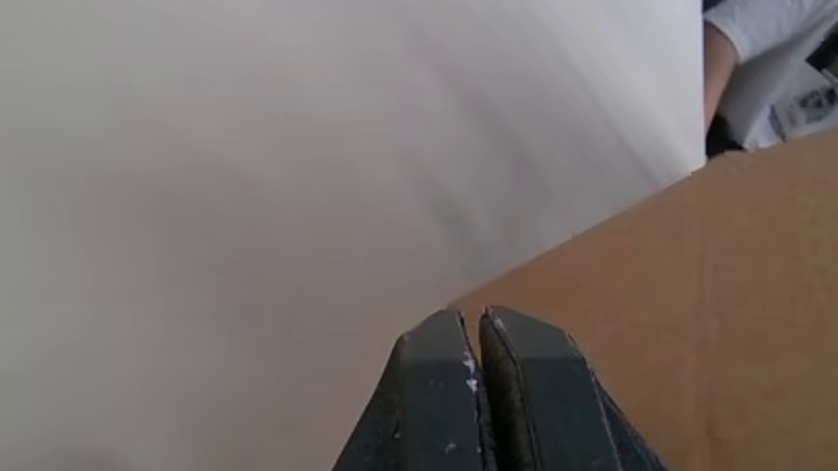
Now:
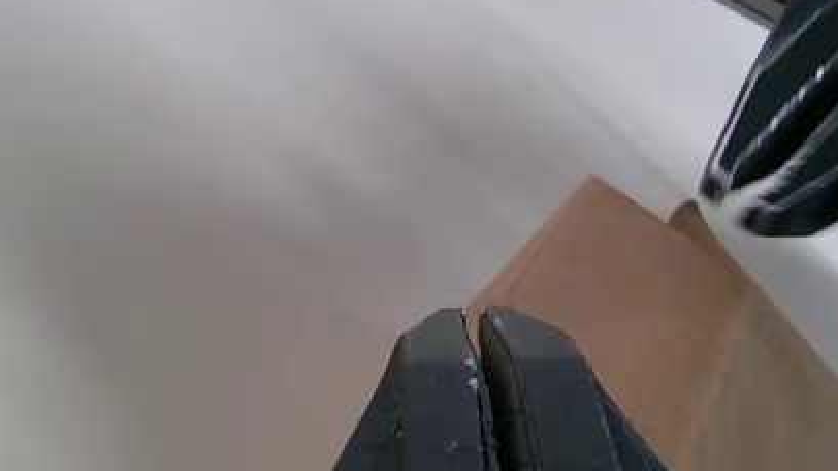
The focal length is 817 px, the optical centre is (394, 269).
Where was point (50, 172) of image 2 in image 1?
[43, 98]
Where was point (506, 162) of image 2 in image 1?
[474, 84]
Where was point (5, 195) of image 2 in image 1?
out of view
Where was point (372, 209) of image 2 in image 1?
[378, 146]
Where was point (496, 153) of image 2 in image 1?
[464, 73]
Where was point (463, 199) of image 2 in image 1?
[449, 131]
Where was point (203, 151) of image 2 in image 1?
[207, 66]
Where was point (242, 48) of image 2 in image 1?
out of view
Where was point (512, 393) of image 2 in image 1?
on the gripper
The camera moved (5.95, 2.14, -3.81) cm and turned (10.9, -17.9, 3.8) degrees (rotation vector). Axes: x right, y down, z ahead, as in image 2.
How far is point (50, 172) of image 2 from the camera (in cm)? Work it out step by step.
Match in image 1: (43, 98)
Lens distortion: small
Corrected for the turn = (43, 98) rotated by (-10.9, 17.9, -3.8) degrees = (317, 277)
Disparity in x = 317 - 50 = 267 px
Pixels from centre = 317 - 394 = -77 px
Depth = (focal length · move right - pixels from centre · move ahead) / disparity = (817 · 5.95 - (-77) · (-3.81)) / 267 = (4861.15 - 293.37) / 267 = 4567.78 / 267 = 17.1 cm
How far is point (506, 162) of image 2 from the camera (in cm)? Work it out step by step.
Match in image 1: (474, 84)
Lens distortion: small
Corrected for the turn = (474, 84) rotated by (-10.9, 17.9, -3.8) degrees = (735, 221)
Disparity in x = 735 - 506 = 229 px
Pixels from centre = 735 - 394 = 341 px
Depth = (focal length · move right - pixels from centre · move ahead) / disparity = (817 · 5.95 - 341 · (-3.81)) / 229 = (4861.15 - (-1299.21)) / 229 = 6160.36 / 229 = 26.9 cm
